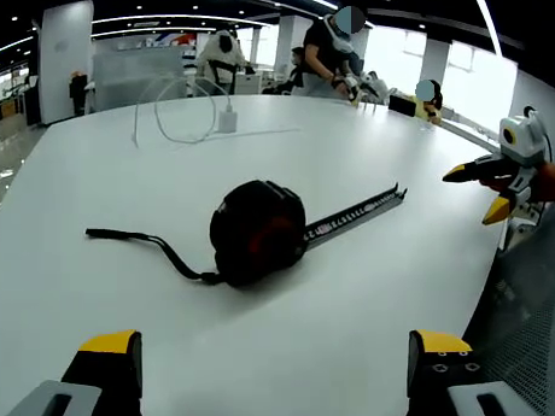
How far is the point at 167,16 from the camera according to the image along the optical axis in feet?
15.119

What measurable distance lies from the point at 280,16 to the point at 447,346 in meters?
7.419

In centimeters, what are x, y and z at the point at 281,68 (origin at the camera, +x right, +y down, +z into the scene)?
(8.5, -352.2, 575.9)

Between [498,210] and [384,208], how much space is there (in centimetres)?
18.2

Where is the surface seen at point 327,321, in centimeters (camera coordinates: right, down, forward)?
(4.5, 10.3, 21.4)

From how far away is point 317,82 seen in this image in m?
1.498

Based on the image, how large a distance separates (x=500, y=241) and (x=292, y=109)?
0.901 m

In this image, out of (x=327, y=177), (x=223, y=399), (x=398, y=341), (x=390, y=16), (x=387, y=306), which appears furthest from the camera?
(x=390, y=16)

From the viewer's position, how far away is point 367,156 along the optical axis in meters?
0.618

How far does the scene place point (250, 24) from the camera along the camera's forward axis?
569.2 centimetres

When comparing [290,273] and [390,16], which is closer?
[290,273]

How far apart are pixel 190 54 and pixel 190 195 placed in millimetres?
6531

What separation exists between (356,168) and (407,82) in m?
5.786

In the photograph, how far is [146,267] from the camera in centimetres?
23.1

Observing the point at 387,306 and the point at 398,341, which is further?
the point at 387,306

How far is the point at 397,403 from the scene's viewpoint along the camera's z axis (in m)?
0.144

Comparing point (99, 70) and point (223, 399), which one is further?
point (99, 70)

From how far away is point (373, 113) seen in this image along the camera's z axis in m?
1.334

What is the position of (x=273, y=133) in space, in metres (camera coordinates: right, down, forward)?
(-0.012, -0.203, 0.675)

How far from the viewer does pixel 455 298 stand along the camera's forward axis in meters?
0.238

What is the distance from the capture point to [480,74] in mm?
3406

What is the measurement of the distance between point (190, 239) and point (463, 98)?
5.844m

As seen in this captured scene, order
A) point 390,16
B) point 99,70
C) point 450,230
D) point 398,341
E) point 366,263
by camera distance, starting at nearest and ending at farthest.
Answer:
point 398,341 < point 366,263 < point 450,230 < point 99,70 < point 390,16
